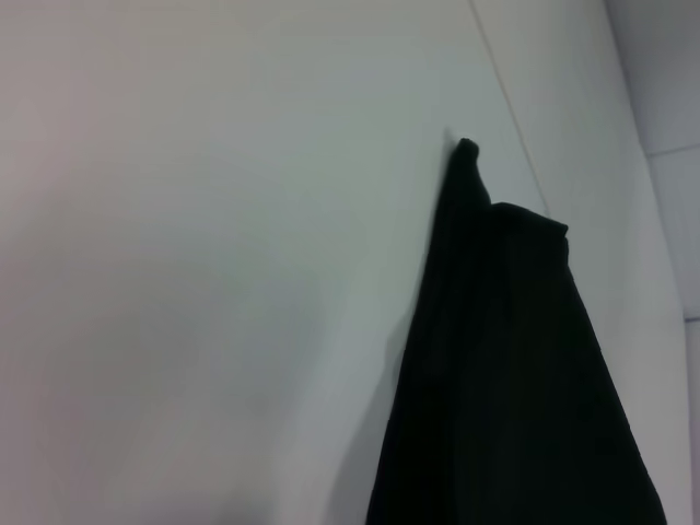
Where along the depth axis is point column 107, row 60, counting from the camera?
158 mm

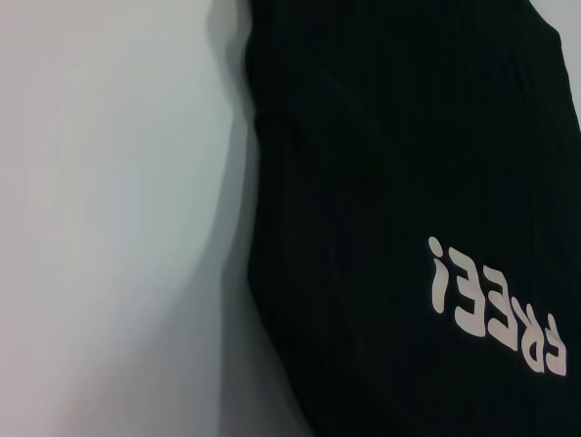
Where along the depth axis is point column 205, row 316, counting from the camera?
221 mm

